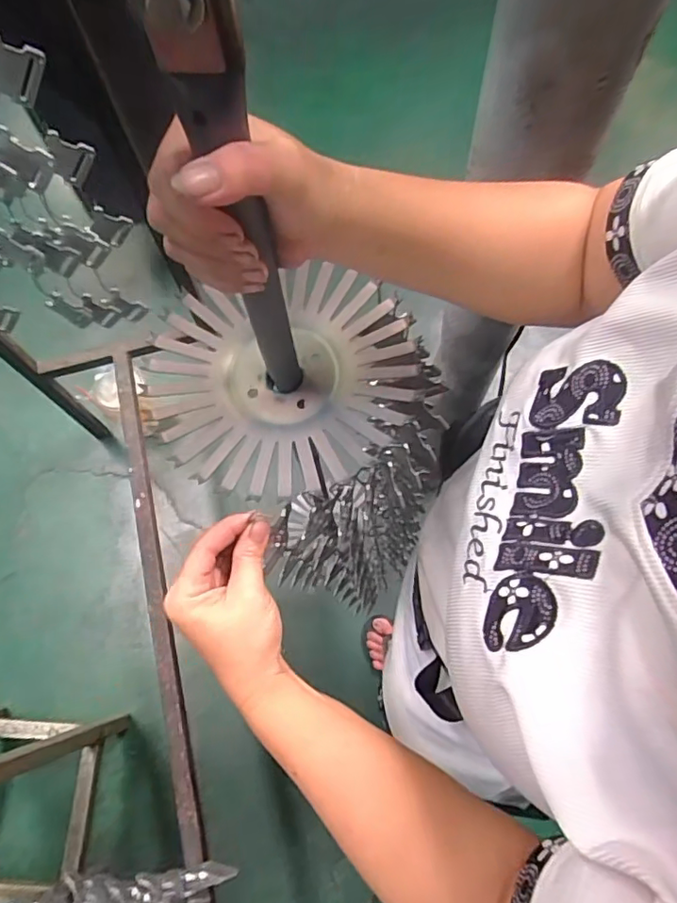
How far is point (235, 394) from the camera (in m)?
0.414
